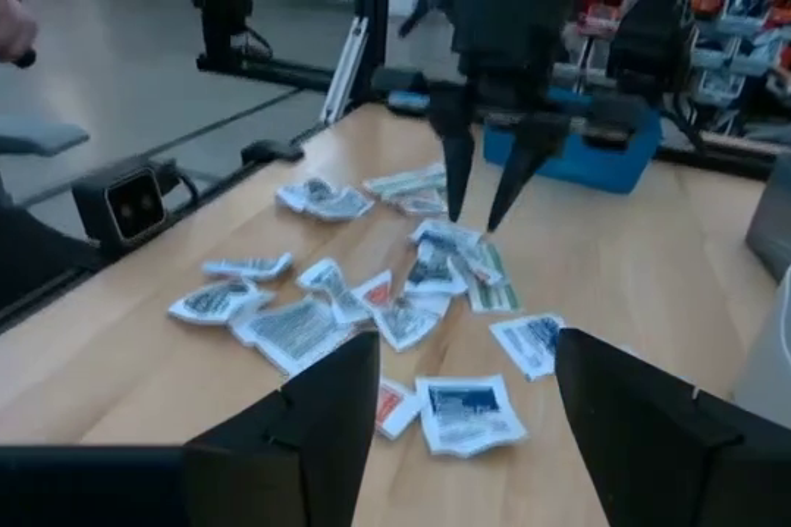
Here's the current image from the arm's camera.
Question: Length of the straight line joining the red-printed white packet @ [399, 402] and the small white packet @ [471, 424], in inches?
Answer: 1.5 in

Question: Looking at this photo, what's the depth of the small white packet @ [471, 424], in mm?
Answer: The small white packet @ [471, 424] sits about 239 mm away.

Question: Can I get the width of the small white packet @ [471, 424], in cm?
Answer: Something like 4.9 cm.

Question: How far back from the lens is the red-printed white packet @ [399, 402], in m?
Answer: Approximately 0.244 m.

